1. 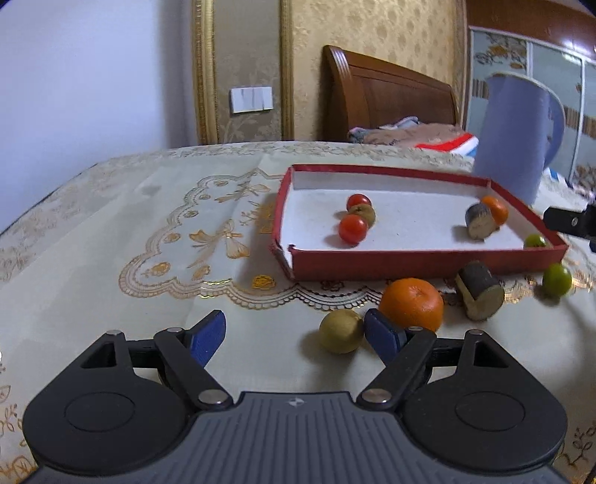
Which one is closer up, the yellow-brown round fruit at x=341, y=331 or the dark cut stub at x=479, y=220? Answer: the yellow-brown round fruit
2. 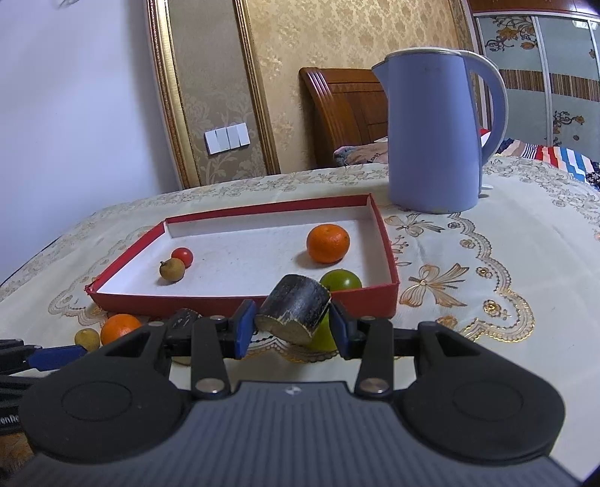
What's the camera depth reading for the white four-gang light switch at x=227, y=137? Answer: 1.028 metres
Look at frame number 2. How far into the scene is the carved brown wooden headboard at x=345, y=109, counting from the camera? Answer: 1.226 metres
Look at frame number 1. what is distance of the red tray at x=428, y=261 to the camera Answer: 0.198 metres
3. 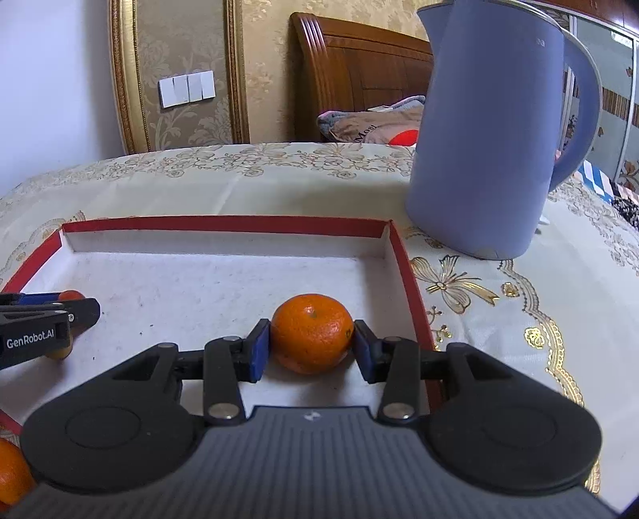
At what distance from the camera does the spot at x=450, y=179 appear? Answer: 0.233 metres
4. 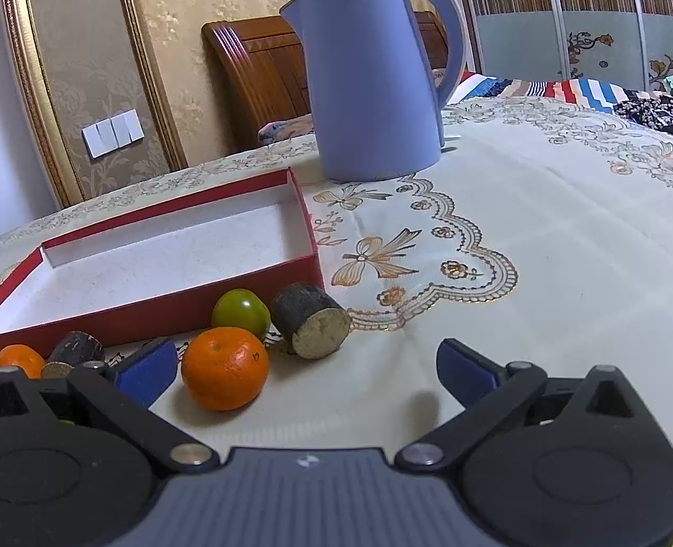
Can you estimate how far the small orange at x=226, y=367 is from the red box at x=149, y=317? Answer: 0.089 metres
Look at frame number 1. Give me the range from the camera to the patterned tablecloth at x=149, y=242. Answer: 0.265 metres
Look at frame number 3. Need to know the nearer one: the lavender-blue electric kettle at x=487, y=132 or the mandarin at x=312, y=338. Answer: the mandarin
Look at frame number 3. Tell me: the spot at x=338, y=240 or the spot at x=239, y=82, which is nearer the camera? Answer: the spot at x=338, y=240
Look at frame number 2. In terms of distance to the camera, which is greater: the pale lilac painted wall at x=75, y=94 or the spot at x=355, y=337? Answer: the pale lilac painted wall at x=75, y=94
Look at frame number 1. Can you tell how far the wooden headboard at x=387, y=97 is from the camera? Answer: 1.349 metres
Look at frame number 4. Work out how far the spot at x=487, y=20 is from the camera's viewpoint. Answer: 2.833 metres
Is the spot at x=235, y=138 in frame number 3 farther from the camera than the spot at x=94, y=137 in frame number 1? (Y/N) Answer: Y
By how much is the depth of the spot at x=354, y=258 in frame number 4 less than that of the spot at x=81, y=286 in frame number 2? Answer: 0.048 metres
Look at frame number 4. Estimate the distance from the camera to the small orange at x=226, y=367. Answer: 0.175 metres
